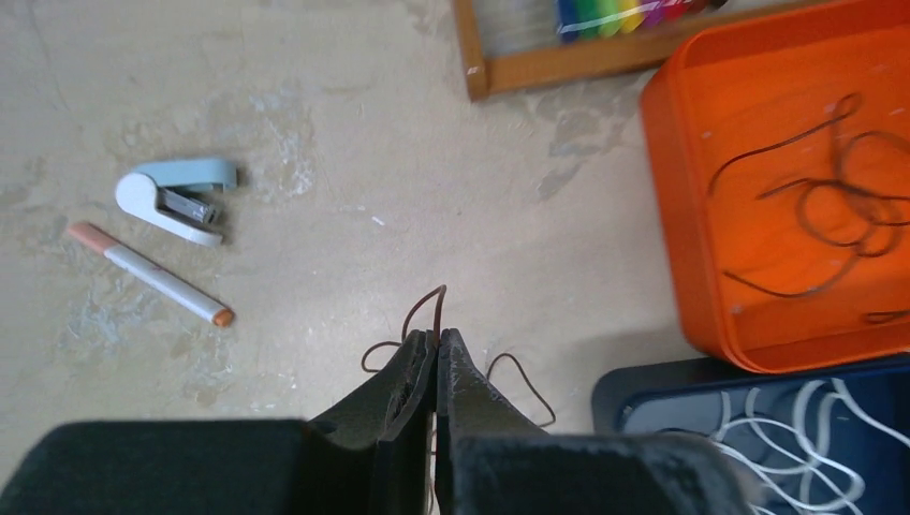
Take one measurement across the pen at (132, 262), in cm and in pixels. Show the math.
Physical span ≈ 12.6 cm
Endpoints: (71, 224), (229, 322)
Span in the image = √((229 - 71)² + (322 - 224)²) = 186 px
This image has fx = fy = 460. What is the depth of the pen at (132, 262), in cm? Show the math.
Distance = focal length × physical span / span in the image = 460 × 12.6 / 186 = 31.2 cm
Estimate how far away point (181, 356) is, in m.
0.309
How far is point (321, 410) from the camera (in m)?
0.304
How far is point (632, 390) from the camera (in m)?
0.250
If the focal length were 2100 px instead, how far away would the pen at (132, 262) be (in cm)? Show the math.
Distance = focal length × physical span / span in the image = 2100 × 12.6 / 186 = 142.3 cm
